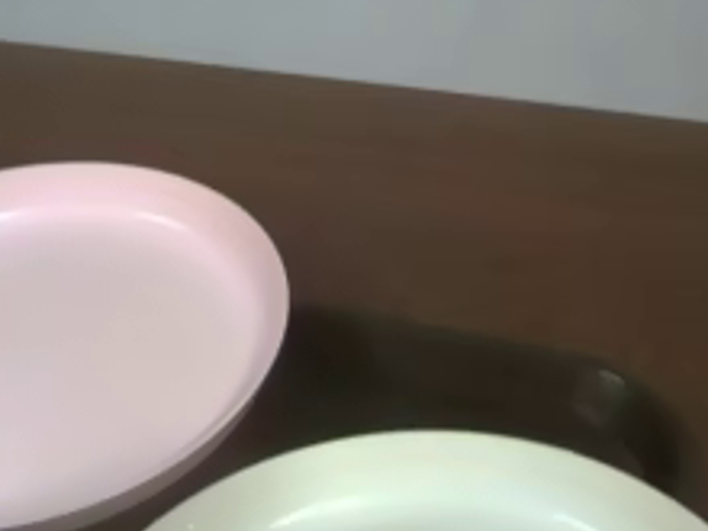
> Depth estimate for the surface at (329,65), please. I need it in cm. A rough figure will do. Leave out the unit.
65
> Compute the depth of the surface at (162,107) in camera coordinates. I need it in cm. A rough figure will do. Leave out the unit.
60
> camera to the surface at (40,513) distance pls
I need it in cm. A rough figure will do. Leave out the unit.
33
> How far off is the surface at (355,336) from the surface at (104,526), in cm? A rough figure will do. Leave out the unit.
13
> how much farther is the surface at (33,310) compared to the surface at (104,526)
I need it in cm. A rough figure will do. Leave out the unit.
8
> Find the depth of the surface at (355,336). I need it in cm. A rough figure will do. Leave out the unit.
42
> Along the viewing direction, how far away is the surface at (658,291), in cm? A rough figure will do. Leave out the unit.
45
